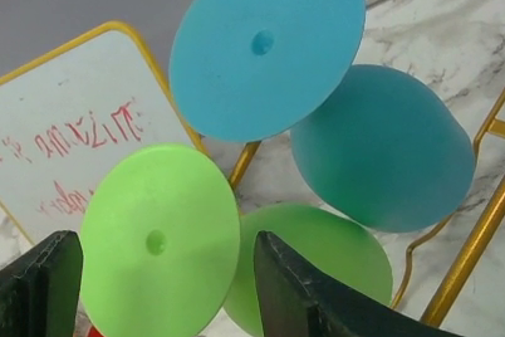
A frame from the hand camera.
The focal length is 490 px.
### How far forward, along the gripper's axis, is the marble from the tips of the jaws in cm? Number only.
32.2

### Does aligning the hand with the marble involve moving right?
Yes

